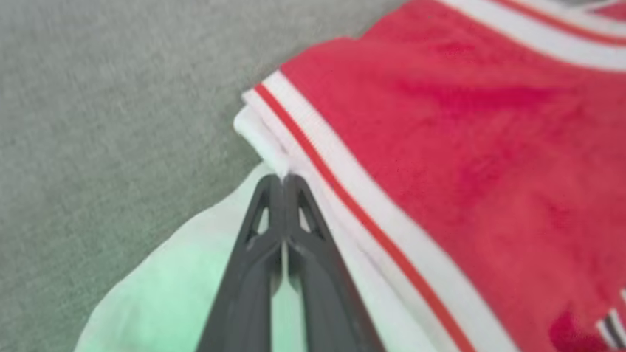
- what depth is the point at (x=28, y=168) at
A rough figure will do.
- 14 cm
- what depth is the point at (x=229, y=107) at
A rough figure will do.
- 16 cm
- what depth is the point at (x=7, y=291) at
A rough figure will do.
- 13 cm
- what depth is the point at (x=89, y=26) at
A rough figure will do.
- 15 cm
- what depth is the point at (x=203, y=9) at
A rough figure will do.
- 16 cm
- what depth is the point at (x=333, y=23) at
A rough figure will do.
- 18 cm
